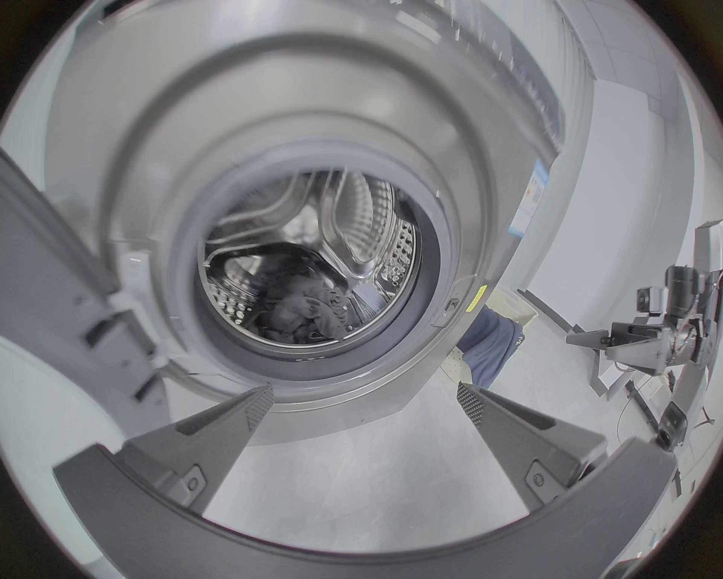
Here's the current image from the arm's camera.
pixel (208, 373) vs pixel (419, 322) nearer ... Pixel (208, 373)
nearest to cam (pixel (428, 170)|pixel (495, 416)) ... Pixel (495, 416)
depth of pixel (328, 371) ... 311 millimetres
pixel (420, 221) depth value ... 211 millimetres
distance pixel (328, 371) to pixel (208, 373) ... 183 millimetres
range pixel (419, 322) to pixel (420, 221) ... 156 millimetres
